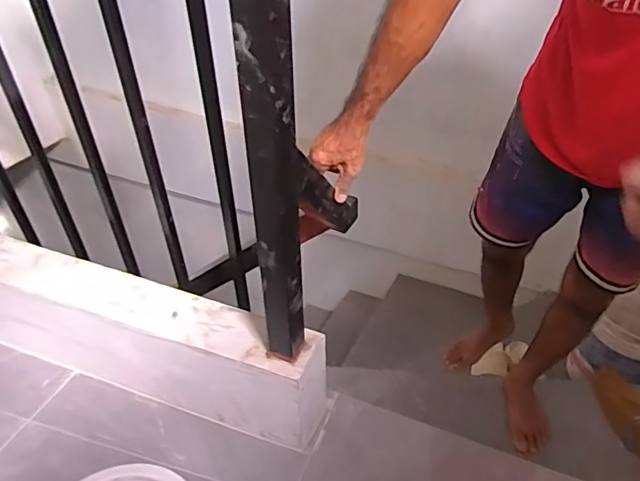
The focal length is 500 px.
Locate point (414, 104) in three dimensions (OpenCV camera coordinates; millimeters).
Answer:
(353, -484, 1871)

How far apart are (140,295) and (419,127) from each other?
1.25m

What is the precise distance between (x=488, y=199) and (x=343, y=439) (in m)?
0.59

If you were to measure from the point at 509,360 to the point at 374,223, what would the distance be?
89.7cm

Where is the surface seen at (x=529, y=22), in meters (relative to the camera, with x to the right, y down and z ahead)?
(0.653, -0.665, 1.574)

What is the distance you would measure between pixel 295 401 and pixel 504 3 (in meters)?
1.37

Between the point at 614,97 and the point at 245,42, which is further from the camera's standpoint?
the point at 614,97

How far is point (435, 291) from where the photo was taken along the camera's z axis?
2.07 metres

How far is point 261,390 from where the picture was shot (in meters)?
0.96

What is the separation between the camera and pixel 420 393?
127.9 cm

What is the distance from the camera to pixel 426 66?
1.77 meters

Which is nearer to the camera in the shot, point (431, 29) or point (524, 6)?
point (431, 29)

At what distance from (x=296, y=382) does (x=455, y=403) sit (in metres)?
0.56

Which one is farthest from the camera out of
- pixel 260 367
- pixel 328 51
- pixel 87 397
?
pixel 328 51

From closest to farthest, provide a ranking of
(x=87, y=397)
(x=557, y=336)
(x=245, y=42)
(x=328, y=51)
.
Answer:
(x=245, y=42), (x=557, y=336), (x=87, y=397), (x=328, y=51)

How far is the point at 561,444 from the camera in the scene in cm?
129.8

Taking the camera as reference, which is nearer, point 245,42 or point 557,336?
point 245,42

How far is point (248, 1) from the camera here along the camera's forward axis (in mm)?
585

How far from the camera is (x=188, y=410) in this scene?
113.1 cm

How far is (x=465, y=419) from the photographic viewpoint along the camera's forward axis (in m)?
1.19

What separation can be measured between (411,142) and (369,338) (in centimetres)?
80.6

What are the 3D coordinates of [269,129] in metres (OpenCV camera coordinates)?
(-0.060, -0.136, 0.668)

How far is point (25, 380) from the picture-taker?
1238 mm
